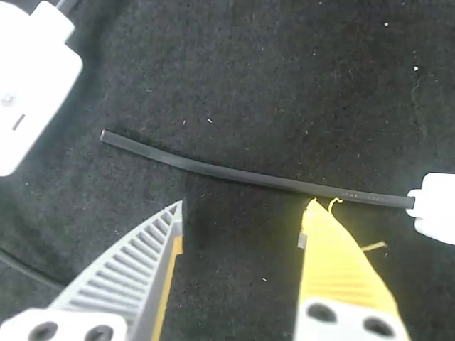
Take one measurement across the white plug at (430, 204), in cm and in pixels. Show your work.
Physical span ≈ 2.8 cm
Edge pixels: (430, 172), (430, 237)
Apparent span = 237 − 172 = 65 px
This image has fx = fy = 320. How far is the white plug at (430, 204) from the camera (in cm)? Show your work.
Depth = focal length × physical span ÷ apparent span = 320 × 2.8 ÷ 65 = 13.8 cm
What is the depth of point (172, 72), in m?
0.13
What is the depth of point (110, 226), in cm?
13.3
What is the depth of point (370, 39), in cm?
13.9
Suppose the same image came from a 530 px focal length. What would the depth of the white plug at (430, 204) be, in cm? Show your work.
Depth = focal length × physical span ÷ apparent span = 530 × 2.8 ÷ 65 = 22.8 cm
